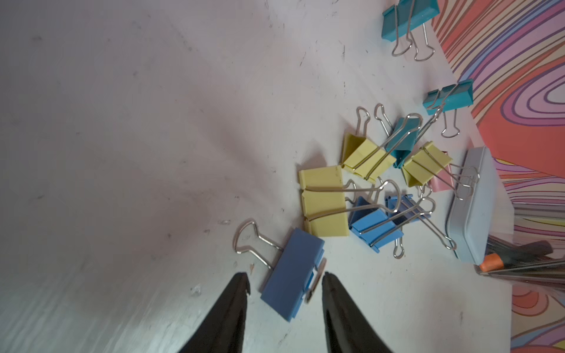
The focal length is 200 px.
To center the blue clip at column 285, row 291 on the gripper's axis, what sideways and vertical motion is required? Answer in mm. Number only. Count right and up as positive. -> [2, -33]
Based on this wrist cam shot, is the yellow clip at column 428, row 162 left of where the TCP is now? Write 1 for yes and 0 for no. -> 0
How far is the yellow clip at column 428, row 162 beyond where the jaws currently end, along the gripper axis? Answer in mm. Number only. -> 156
